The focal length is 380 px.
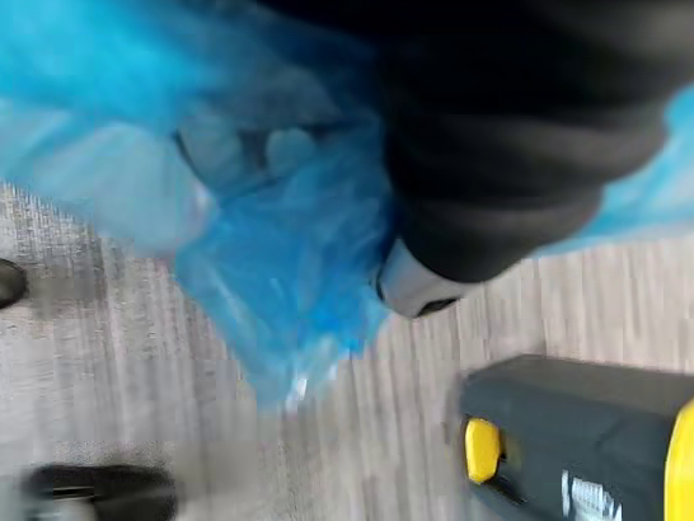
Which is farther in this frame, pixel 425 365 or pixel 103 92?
pixel 425 365

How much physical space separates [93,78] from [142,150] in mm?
17

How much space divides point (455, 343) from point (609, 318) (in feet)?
2.215

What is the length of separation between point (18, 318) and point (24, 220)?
0.119 m

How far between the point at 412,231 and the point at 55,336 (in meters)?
0.568

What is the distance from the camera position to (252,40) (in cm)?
6.7

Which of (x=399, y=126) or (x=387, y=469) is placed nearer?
(x=399, y=126)

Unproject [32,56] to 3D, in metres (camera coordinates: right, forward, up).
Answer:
(-0.050, 0.062, 0.033)

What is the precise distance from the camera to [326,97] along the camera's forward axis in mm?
73

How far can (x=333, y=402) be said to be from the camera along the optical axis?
0.675 m

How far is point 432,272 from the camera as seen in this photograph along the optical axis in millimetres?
75

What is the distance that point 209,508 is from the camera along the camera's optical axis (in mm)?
567

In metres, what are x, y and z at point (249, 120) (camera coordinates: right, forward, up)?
(-0.020, 0.081, 0.029)

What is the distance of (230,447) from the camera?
585 mm

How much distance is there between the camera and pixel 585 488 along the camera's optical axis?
570 mm

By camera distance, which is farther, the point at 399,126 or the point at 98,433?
the point at 98,433

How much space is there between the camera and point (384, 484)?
0.723m
